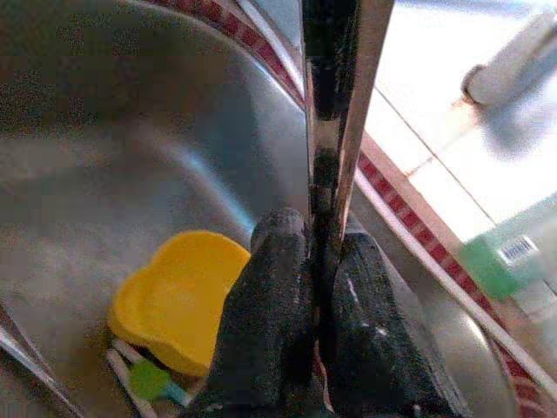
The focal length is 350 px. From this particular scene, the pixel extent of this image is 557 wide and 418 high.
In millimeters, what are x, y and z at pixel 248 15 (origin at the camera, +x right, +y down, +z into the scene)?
(-28, -182, 336)

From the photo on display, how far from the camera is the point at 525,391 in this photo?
25.1cm

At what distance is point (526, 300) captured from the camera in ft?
1.12

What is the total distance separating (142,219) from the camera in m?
0.30

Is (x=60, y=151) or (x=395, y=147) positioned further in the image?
(x=395, y=147)

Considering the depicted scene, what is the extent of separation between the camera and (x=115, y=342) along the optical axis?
0.23 metres

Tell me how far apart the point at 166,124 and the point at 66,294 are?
17.9cm

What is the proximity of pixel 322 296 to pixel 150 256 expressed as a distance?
23.9 cm

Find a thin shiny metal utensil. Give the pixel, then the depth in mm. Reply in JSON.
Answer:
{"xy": [335, 104], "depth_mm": 58}

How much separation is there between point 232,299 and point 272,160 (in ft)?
0.92

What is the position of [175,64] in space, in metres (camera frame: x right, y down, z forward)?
(-0.090, -0.123, 0.308)

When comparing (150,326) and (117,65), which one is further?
(117,65)

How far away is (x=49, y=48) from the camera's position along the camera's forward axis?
0.22 metres

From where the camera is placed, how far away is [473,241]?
0.33 metres

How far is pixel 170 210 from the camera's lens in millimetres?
322

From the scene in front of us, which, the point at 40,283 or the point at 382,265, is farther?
the point at 40,283

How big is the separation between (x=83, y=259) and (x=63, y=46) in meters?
0.15

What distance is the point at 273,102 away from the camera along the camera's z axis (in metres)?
0.33
